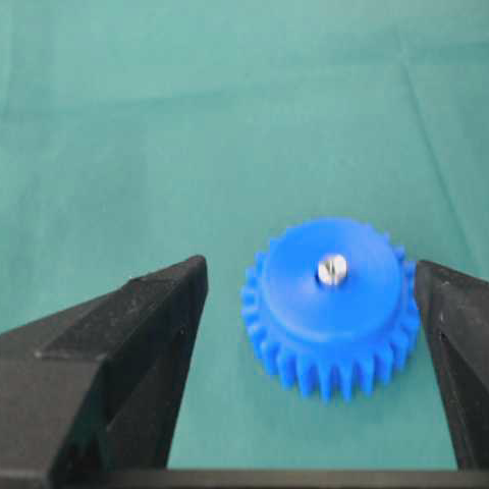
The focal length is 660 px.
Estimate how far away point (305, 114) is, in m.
0.38
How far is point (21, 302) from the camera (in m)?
0.33
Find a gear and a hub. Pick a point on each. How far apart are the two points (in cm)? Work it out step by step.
Gear: pixel (331, 305), depth ≈ 26.8 cm
Hub: pixel (333, 270), depth ≈ 27.3 cm
Offset across the image ≈ 1.4 cm
Depth offset = 27.3 − 26.8 = 0.5 cm
Straight-line distance = √(offset across the image² + depth offset²) = √(1.4² + 0.5²) = 1.5 cm
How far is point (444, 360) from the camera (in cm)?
14.2
